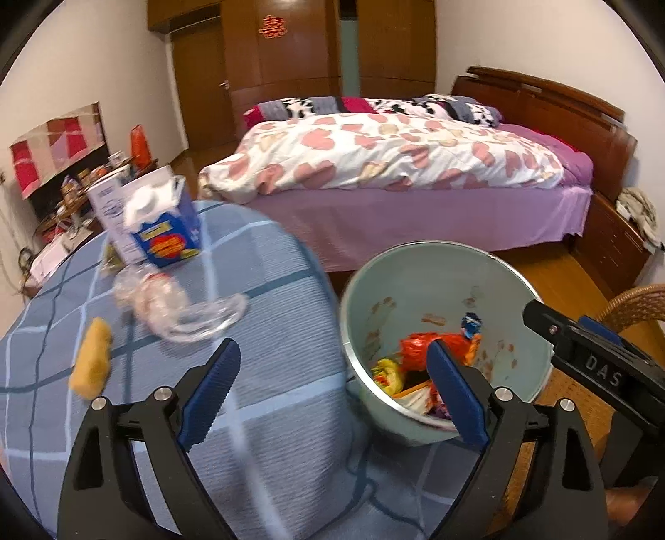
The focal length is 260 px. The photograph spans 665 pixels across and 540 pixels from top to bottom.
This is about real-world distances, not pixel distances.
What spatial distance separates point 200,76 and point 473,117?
136.68 inches

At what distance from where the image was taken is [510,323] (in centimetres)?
25.6

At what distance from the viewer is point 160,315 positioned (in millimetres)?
182

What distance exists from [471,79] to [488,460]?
9.897ft

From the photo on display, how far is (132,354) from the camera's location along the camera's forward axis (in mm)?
182

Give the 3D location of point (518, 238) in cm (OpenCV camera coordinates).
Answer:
(85.6, -16.0, 95.4)

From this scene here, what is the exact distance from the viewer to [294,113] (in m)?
1.310

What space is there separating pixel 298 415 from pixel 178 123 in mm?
4231

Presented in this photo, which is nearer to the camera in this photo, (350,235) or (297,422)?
(297,422)

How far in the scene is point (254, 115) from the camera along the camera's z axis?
1.304m

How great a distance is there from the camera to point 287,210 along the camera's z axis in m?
0.729

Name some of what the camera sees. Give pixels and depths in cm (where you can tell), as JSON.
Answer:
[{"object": "worktop", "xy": [266, 416], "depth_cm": 14.3}, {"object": "crumpled clear plastic wrapper", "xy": [179, 308]}, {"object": "bed", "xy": [395, 166], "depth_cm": 68.2}, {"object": "bin", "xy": [437, 287], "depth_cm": 32.4}]

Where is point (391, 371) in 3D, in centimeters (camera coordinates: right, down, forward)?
(7.5, 12.6, 30.6)

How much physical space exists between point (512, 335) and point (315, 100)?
1630 mm

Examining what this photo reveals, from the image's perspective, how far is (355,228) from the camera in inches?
31.21

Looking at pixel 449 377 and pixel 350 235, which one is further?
pixel 350 235

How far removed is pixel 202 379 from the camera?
0.248 feet

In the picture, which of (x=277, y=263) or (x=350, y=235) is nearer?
(x=277, y=263)
